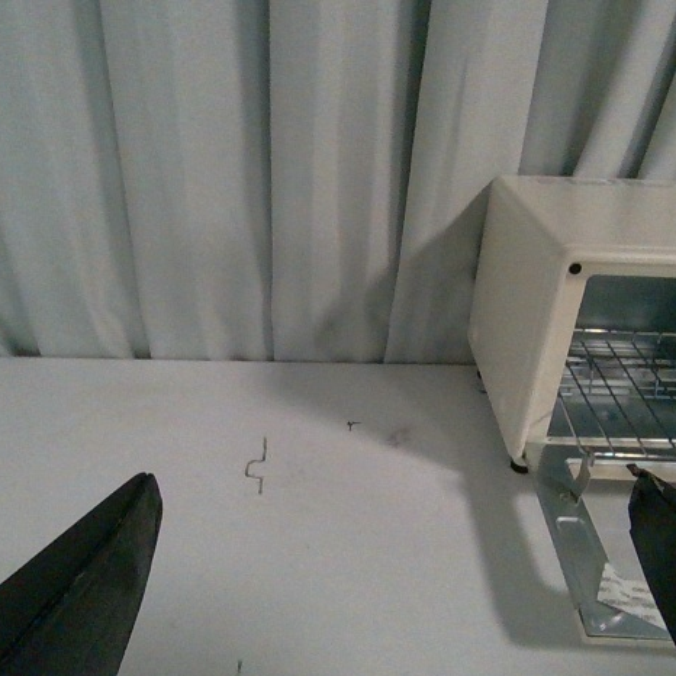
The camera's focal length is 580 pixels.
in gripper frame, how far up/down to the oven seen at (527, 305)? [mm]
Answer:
110 millimetres down
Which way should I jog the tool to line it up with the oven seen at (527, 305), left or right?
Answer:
right
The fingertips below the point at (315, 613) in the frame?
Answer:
no
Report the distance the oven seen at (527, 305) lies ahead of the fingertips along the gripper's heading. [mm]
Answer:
309 millimetres
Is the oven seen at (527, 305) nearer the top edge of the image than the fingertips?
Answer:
yes
